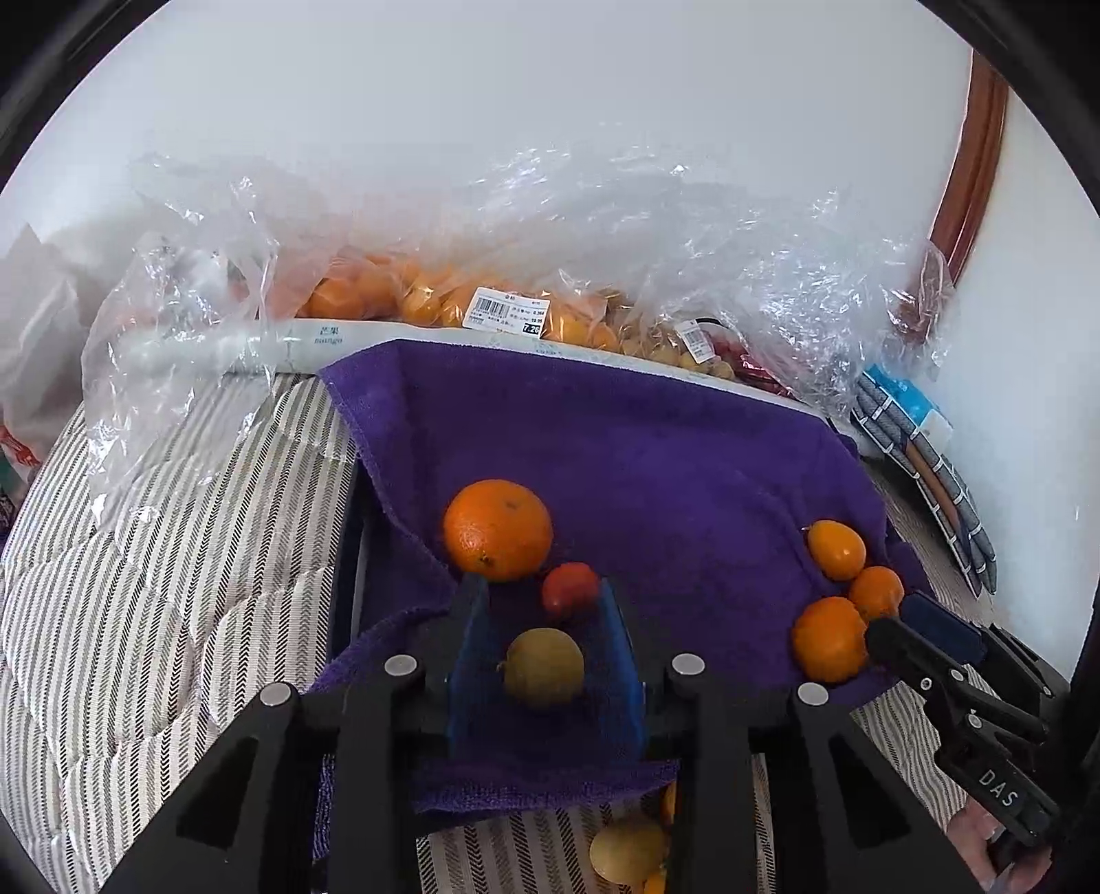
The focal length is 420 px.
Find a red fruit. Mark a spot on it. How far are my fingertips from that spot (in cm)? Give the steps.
Where the fingertips would meet: pixel (542, 587), depth ≈ 13.1 cm
Red fruit: pixel (570, 588), depth ≈ 15.0 cm
Forward = object depth - fingertip depth = 15.0 - 13.1 = 1.9 cm
Right of the fingertips ≈ 1.0 cm
Down from the fingertips ≈ 0.6 cm
Straight-line distance = √(forward² + right² + down²) = √(1.9² + 1.0² + 0.6²) = 2.2 cm
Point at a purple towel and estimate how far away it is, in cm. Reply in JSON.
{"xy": [685, 492], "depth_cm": 22.9}
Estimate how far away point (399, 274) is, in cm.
28.7
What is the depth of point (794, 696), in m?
0.063
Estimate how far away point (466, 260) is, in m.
0.297
